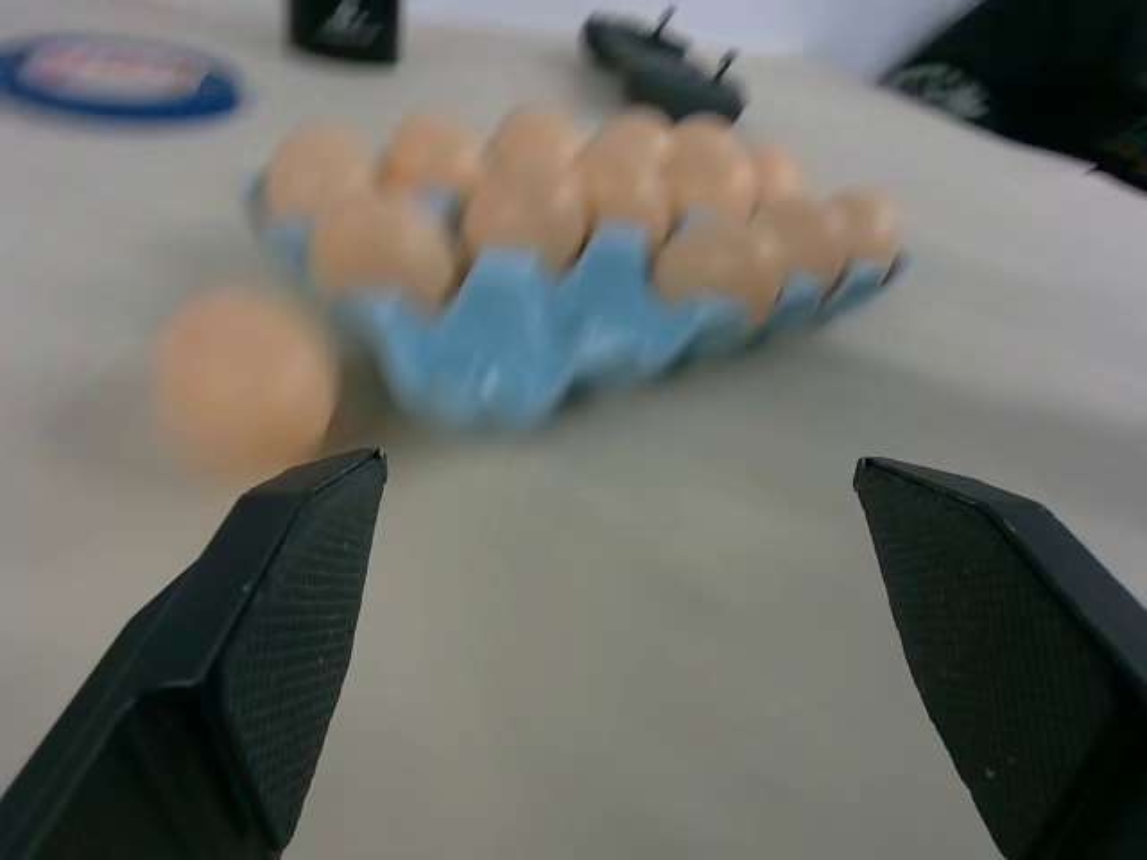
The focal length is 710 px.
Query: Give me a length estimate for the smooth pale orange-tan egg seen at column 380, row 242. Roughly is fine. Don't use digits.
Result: four centimetres
